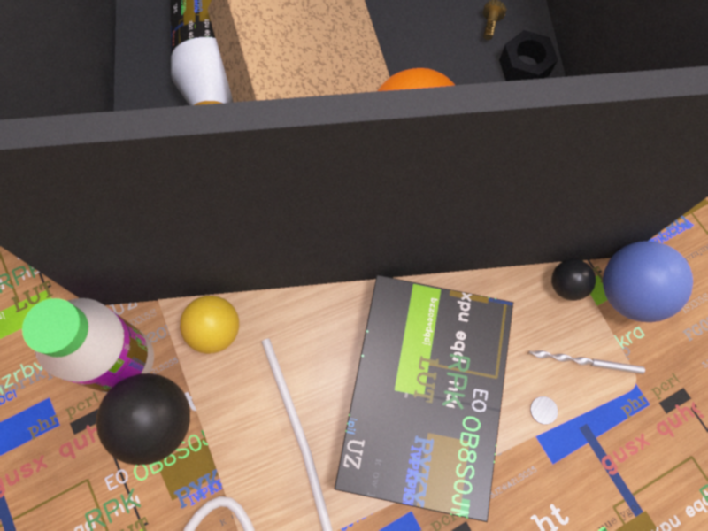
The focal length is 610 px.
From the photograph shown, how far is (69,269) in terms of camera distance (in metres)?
0.363

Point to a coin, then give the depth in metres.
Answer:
[543, 410], 0.419 metres

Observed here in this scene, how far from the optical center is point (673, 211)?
377 mm

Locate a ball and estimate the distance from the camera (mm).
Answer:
(209, 324), 395 mm

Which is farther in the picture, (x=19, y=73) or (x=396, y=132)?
(x=19, y=73)

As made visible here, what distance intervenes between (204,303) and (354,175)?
167mm

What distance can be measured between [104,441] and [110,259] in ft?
0.359

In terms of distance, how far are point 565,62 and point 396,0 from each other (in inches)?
6.09

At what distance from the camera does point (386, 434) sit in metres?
0.389

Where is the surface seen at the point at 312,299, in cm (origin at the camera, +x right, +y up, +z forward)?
(-3.0, -2.5, 44.2)

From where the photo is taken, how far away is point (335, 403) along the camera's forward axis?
16.51 inches

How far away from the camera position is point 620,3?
0.412 meters

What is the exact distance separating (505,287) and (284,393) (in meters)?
0.179

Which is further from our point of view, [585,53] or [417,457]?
[585,53]

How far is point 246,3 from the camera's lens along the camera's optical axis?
16.44 inches

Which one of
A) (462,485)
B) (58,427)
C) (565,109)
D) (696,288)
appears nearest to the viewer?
(565,109)

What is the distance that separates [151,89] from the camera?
495 millimetres

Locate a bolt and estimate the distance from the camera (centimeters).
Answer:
(493, 16), 51.0 centimeters

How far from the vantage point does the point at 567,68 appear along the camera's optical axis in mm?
503

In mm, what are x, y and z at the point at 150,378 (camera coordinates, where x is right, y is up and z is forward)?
(-127, -70, 378)
